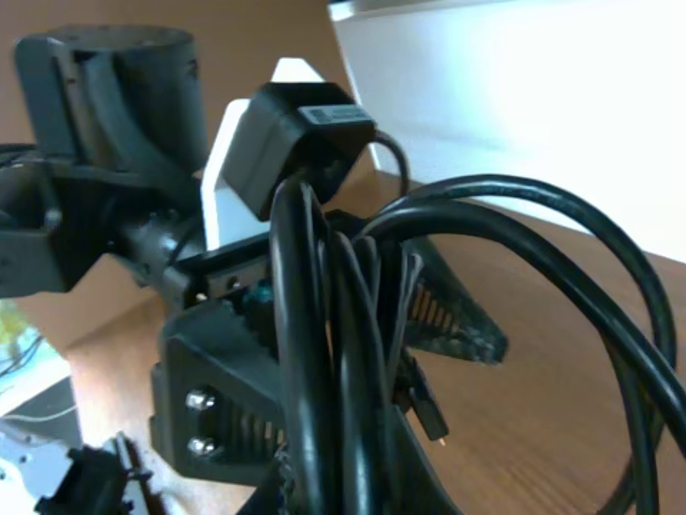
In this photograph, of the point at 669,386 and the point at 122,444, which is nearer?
the point at 669,386

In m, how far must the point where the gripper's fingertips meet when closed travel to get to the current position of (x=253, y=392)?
0.052

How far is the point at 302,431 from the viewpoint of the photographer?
6.8 centimetres

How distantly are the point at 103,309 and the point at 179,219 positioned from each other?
2.746ft

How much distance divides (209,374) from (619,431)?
0.494 m

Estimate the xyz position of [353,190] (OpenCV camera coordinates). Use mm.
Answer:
(28, -162, 1134)

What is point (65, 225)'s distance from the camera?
0.227 m

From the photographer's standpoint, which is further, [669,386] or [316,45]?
[316,45]

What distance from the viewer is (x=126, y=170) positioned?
8.20 inches

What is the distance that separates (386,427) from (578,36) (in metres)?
0.696

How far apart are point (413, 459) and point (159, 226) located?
7.32 inches

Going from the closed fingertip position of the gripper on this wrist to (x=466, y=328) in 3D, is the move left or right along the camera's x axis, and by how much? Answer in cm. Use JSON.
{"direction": "right", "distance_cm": 5.2}

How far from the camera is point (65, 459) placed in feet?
1.403

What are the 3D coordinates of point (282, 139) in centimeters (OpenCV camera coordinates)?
(-2.0, -3.8, 15.2)

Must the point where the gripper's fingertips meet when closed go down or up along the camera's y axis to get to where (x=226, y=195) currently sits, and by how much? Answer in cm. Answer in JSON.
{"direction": "up", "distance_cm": 5.9}

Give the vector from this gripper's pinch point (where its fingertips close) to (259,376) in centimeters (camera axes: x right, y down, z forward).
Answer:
(-2.9, 0.1, 4.5)

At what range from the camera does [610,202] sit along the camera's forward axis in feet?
2.256

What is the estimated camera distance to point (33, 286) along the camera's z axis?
0.232 m

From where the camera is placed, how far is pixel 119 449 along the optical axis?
645mm

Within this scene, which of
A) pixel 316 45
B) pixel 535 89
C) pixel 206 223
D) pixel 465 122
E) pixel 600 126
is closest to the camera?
pixel 206 223

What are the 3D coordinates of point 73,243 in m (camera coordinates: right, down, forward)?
(-0.132, -0.007, 0.232)

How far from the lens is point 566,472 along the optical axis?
0.457 meters

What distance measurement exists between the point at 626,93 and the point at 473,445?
48.7cm

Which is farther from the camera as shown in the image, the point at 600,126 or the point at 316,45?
the point at 316,45

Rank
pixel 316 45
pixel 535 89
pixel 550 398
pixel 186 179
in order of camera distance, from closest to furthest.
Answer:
1. pixel 186 179
2. pixel 550 398
3. pixel 535 89
4. pixel 316 45

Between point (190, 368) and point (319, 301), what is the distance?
0.082 meters

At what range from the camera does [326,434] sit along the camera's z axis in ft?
0.225
